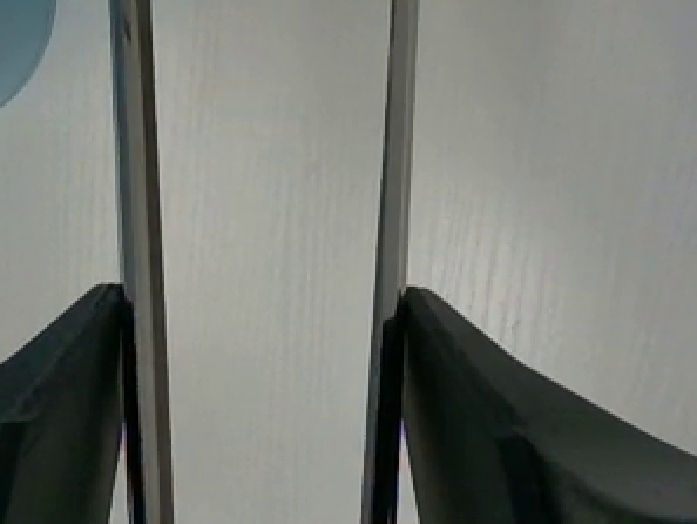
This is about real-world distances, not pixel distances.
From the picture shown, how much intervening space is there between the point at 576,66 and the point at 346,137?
0.07m

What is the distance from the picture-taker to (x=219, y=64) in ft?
0.89

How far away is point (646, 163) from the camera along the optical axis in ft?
0.88

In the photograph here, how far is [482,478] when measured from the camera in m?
0.10

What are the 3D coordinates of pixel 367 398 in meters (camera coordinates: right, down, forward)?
(0.006, 0.045, 0.310)

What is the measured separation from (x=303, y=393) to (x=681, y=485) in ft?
0.80

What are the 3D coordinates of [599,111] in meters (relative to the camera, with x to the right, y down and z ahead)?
(0.071, -0.043, 0.265)

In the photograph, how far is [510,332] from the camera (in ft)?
0.97

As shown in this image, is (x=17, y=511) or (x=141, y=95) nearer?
(x=17, y=511)

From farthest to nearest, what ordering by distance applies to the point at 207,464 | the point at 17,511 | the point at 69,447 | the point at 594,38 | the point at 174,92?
the point at 207,464 > the point at 174,92 > the point at 594,38 > the point at 69,447 > the point at 17,511

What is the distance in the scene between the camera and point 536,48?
0.26m

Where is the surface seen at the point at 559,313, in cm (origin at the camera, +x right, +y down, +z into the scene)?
(6.4, 1.5, 29.1)

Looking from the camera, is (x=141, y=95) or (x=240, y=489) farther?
(x=240, y=489)

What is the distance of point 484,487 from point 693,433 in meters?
0.23

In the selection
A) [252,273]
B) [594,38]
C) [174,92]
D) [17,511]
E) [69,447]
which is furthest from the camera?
[252,273]

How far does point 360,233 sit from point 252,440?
0.09m

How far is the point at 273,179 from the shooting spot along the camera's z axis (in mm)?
285

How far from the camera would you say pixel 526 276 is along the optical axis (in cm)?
28.7

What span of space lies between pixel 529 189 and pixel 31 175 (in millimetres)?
159

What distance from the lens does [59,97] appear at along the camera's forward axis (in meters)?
0.28

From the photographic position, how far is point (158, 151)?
0.29m

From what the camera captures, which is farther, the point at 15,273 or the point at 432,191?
the point at 15,273

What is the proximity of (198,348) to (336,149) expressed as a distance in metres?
0.09
